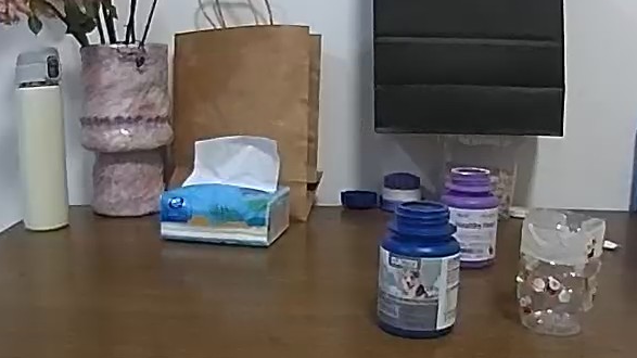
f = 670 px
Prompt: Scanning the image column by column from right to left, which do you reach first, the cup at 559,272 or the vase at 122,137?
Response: the cup

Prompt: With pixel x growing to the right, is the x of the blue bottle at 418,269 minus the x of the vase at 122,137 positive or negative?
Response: positive

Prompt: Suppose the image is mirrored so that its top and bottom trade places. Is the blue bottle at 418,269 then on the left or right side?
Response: right

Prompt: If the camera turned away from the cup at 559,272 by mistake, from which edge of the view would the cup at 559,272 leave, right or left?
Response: right

